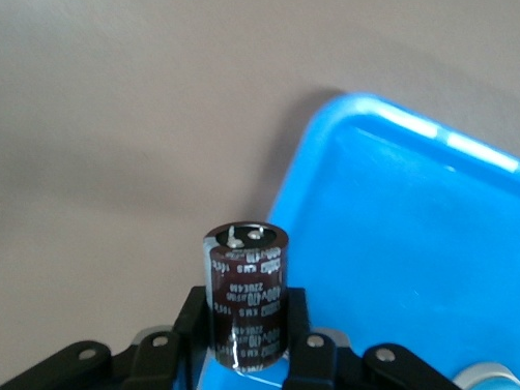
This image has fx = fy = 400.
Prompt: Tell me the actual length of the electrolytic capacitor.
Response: 5.4 cm.

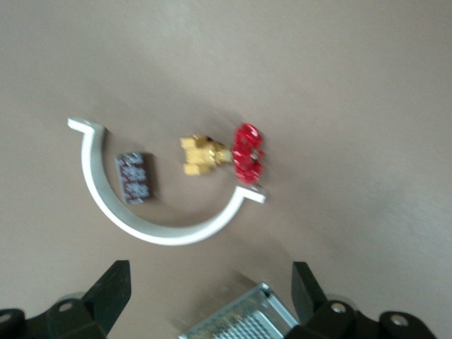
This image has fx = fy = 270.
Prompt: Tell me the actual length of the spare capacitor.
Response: 4.9 cm.

